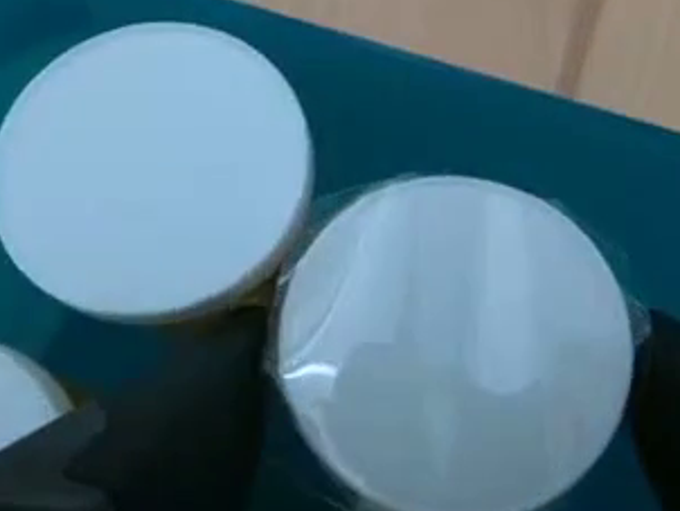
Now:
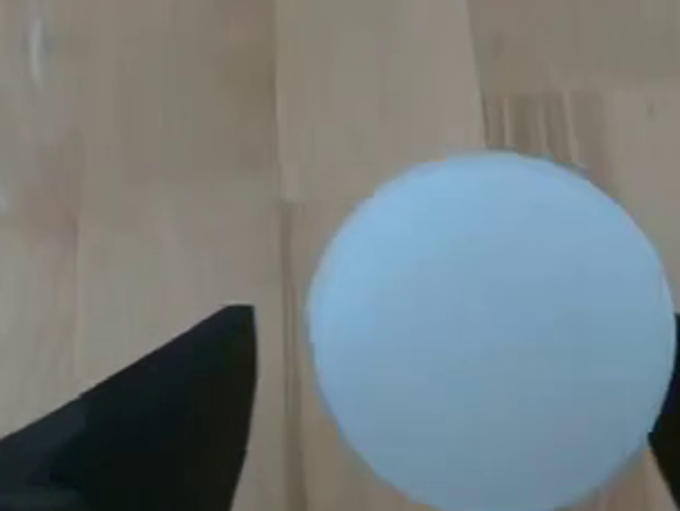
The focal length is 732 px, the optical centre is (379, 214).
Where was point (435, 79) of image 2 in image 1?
out of view
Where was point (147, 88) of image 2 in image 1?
out of view
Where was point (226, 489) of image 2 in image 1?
on the gripper
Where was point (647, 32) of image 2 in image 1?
out of view
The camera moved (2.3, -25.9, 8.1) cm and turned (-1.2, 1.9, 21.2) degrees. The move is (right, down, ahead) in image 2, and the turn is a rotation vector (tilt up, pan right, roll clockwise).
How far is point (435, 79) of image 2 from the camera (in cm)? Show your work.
In image 1: out of view, so can't triangulate
Estimated depth ~ 16.9 cm
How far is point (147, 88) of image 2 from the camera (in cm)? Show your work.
In image 1: out of view, so can't triangulate
Estimated depth ~ 17.3 cm
